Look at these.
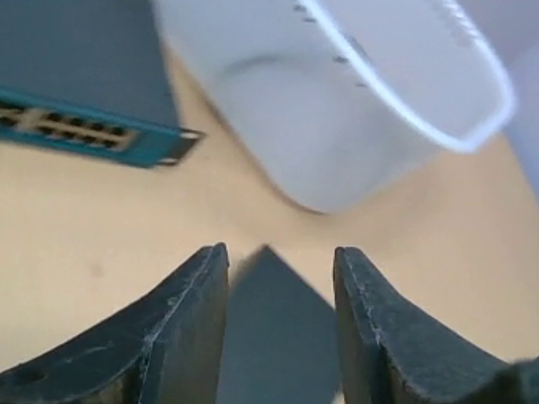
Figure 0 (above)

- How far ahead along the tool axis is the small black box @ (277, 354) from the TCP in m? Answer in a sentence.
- Counting only the direction the gripper points, the small black box @ (277, 354) is ahead of the jaw tips by 0.083m.
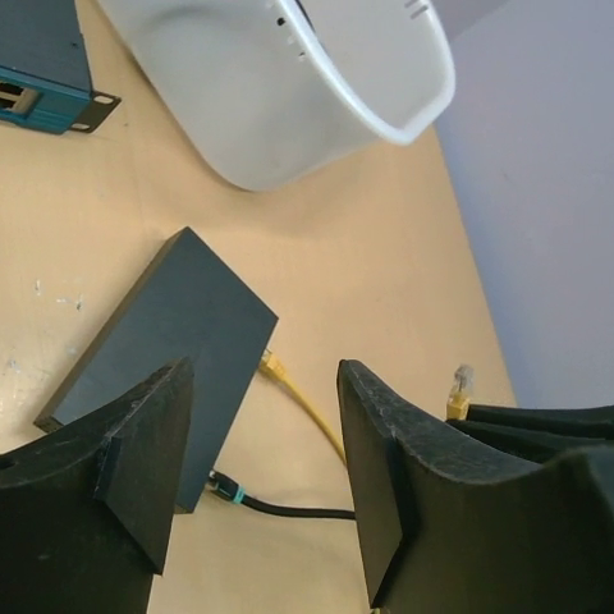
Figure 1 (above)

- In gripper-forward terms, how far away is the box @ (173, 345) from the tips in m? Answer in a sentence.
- The along-axis distance from the fingertips to the box @ (173, 345) works out to 0.097m.
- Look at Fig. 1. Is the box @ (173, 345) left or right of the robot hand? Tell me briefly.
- The box @ (173, 345) lies to the gripper's left.
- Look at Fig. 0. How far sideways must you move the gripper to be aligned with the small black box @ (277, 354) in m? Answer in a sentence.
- Relative to the jaws, the side-to-side position of the small black box @ (277, 354) is 0.011m left.
